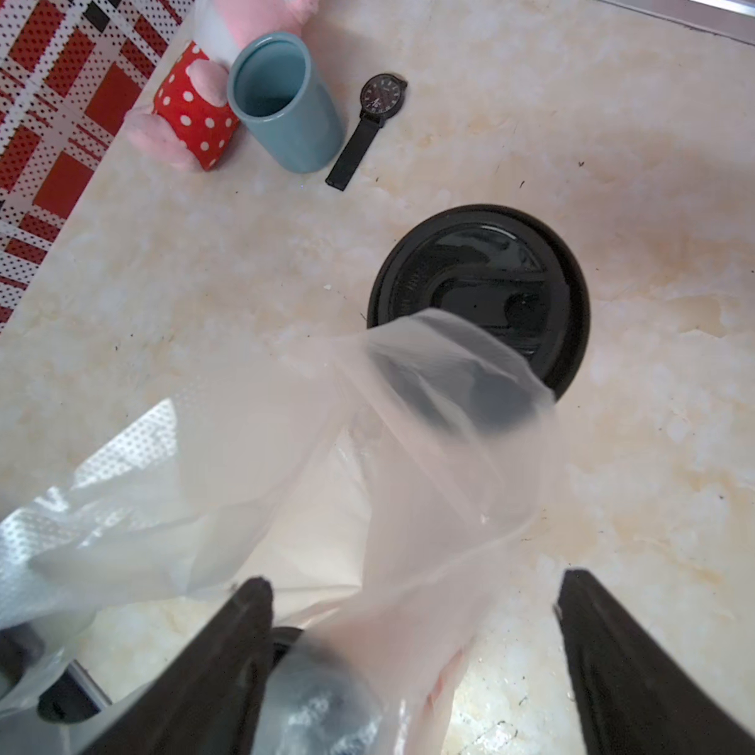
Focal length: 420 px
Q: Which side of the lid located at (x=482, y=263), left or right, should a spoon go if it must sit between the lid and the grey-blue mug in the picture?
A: Left
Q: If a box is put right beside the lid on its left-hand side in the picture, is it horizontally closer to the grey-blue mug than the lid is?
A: Yes
